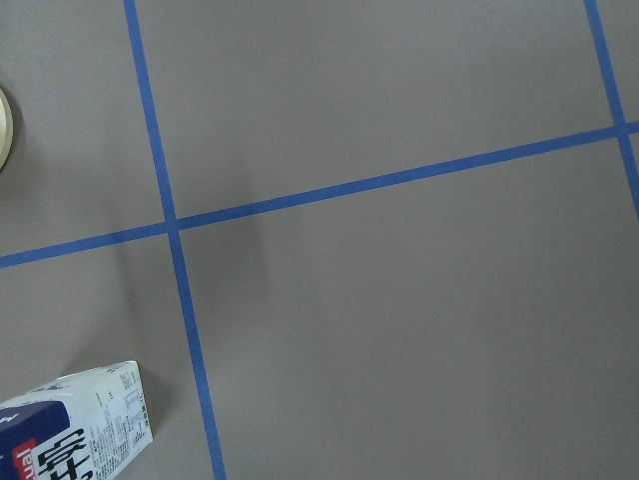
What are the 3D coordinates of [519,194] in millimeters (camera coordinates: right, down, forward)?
(174, -42, 404)

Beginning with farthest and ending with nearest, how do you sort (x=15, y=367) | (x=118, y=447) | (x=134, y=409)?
1. (x=15, y=367)
2. (x=134, y=409)
3. (x=118, y=447)

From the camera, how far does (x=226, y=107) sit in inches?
16.34

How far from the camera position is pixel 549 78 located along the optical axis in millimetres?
407

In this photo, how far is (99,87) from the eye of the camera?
0.419 metres

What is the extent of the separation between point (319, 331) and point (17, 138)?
32.4 cm

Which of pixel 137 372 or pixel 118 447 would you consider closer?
pixel 118 447

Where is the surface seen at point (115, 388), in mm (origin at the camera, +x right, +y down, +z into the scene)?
(-161, 114, 365)

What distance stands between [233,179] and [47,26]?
0.224 meters

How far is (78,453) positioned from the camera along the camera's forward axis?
11.96 inches

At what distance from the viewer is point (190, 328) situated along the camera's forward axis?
408 millimetres

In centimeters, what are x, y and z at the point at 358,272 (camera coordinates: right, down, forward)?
(3.4, 2.6, 40.6)

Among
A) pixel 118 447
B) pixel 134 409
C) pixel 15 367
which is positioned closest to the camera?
pixel 118 447

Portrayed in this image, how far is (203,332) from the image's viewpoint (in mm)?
408

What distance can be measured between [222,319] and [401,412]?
0.575 feet

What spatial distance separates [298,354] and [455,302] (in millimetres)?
144

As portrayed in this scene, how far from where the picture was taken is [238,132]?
414mm

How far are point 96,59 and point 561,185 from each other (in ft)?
1.409

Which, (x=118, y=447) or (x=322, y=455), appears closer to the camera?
(x=118, y=447)

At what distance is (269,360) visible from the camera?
40.5 cm

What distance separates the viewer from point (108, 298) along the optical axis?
411 millimetres

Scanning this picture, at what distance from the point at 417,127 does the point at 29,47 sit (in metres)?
0.361
